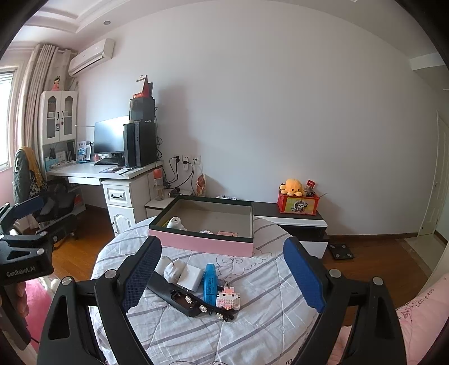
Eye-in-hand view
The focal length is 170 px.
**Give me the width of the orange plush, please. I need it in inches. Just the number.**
5.3

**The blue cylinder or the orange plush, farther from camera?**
orange plush

